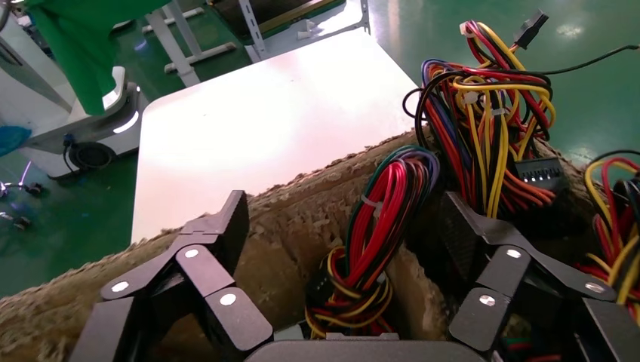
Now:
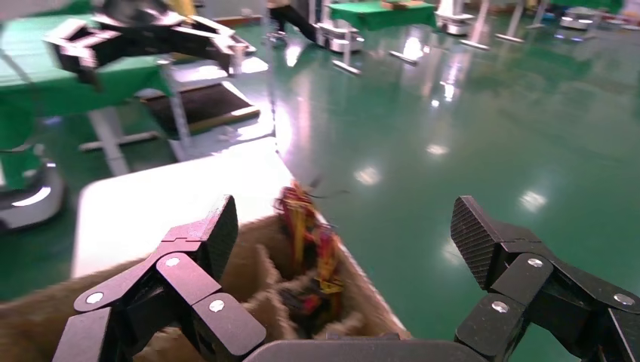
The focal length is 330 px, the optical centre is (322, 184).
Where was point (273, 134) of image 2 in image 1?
[364, 22]
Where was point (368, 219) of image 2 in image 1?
hidden
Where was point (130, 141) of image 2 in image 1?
[207, 56]
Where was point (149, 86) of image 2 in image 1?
out of view
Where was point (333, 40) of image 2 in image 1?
out of view
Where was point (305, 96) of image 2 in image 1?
out of view
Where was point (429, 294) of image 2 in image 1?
hidden
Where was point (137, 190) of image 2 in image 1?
[202, 105]
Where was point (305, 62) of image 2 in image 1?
out of view
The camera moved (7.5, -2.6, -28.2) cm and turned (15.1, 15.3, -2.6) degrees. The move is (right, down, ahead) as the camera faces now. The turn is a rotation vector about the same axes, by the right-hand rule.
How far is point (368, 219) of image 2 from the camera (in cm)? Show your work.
Same point in image 1: hidden, so can't triangulate
Estimated depth ≈ 180.0 cm
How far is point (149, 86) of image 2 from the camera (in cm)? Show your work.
Same point in image 1: out of view, so can't triangulate
Estimated depth ≈ 134.8 cm
